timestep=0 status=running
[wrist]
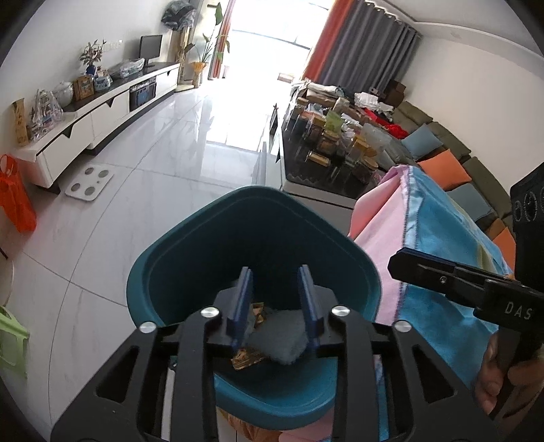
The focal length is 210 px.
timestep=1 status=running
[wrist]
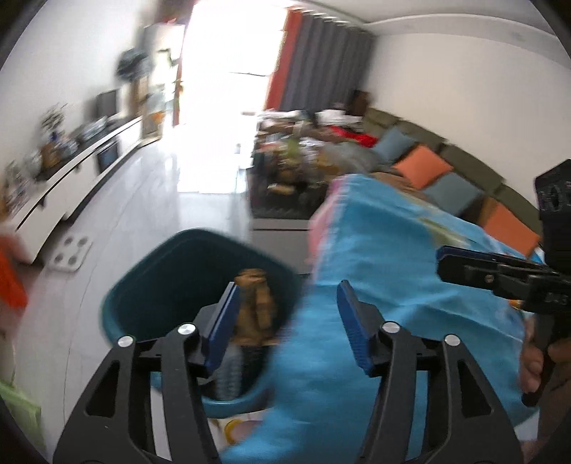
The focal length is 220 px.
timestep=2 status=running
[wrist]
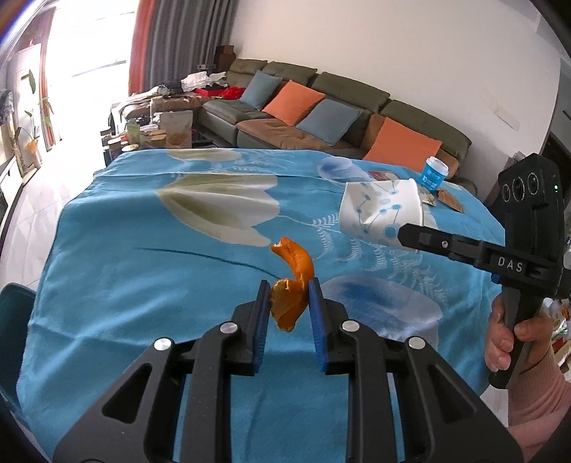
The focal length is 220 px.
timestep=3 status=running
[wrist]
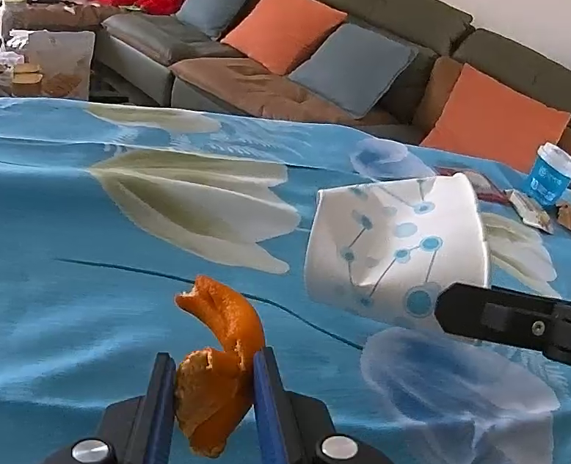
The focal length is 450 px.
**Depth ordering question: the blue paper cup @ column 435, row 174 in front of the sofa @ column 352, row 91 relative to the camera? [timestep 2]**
yes

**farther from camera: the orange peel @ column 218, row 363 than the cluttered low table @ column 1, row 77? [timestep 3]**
no

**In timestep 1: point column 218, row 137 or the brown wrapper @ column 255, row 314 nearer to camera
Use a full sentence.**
Of the two, point column 218, row 137 and the brown wrapper @ column 255, row 314, the one nearest the camera is the brown wrapper @ column 255, row 314.

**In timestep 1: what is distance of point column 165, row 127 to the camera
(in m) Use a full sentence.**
The distance from the camera to point column 165, row 127 is 2.44 meters.

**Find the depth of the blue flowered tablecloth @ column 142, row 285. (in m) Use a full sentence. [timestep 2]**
The blue flowered tablecloth @ column 142, row 285 is at a depth of 0.14 meters.

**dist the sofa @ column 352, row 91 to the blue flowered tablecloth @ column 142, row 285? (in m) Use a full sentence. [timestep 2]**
The distance separating the sofa @ column 352, row 91 and the blue flowered tablecloth @ column 142, row 285 is roughly 1.83 meters.

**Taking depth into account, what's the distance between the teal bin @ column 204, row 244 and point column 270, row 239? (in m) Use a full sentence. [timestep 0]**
A string stretched from the teal bin @ column 204, row 244 to point column 270, row 239 would measure 0.08 meters.

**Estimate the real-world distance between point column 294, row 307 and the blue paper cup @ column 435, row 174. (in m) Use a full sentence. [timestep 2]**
The direct distance between point column 294, row 307 and the blue paper cup @ column 435, row 174 works out to 0.44 meters.

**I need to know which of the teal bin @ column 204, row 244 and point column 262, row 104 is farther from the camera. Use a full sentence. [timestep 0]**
In terms of distance to the camera, between the teal bin @ column 204, row 244 and point column 262, row 104 the larger belongs to point column 262, row 104.

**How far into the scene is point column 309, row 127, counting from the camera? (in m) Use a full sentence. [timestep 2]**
The image puts point column 309, row 127 at a depth of 1.49 meters.

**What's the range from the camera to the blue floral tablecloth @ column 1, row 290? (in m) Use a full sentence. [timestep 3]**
The range from the camera to the blue floral tablecloth @ column 1, row 290 is 0.19 meters.

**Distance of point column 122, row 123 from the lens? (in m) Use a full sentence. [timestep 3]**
Seen from the camera, point column 122, row 123 lies at a depth of 0.36 meters.

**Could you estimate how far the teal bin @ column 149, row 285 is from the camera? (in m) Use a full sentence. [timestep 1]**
The teal bin @ column 149, row 285 sits 0.22 meters from the camera.

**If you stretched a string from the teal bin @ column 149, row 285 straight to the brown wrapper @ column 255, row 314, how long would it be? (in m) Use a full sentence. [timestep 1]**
The straight-line distance between the teal bin @ column 149, row 285 and the brown wrapper @ column 255, row 314 is 0.13 meters.

